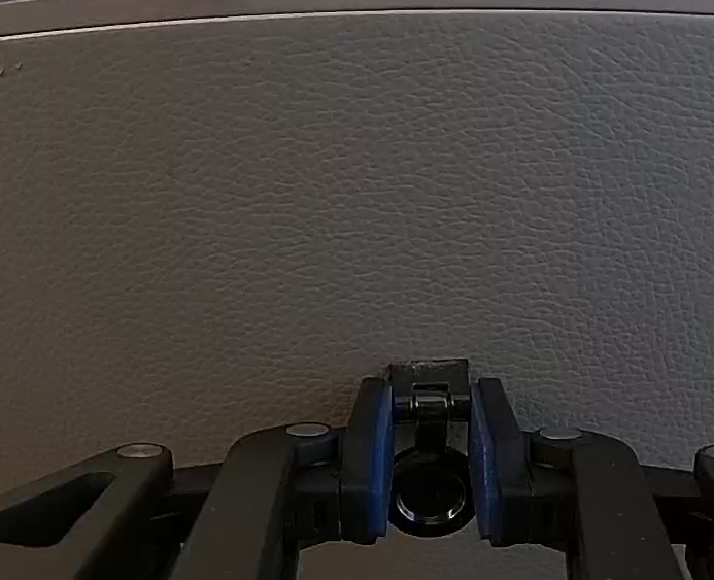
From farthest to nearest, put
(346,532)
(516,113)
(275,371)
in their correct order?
(275,371) > (516,113) > (346,532)

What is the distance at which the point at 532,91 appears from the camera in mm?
136

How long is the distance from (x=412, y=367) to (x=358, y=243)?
2.7 cm

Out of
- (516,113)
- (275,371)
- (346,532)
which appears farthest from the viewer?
(275,371)

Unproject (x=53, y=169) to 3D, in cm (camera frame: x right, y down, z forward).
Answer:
(-6.2, -2.3, 14.7)

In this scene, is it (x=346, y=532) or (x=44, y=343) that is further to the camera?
(x=44, y=343)

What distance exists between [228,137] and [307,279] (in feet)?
0.10

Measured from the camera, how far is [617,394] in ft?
0.52

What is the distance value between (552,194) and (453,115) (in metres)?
0.02

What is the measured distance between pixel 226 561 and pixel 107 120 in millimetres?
96

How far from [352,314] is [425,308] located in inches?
0.57

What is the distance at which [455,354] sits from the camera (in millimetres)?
156

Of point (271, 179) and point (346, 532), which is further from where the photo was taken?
point (271, 179)

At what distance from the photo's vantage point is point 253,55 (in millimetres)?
136

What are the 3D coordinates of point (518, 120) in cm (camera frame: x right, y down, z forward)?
(3.0, -3.1, 13.8)

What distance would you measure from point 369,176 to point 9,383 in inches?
3.81

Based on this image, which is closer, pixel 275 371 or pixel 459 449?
pixel 459 449

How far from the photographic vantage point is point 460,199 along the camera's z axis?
0.472 ft

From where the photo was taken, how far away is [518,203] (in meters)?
0.14

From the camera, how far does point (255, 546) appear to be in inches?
3.13

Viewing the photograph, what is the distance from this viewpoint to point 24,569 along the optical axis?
0.07 metres

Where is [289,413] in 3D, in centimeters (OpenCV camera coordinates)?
(-1.5, 2.6, 16.2)

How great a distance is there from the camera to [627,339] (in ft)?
0.50
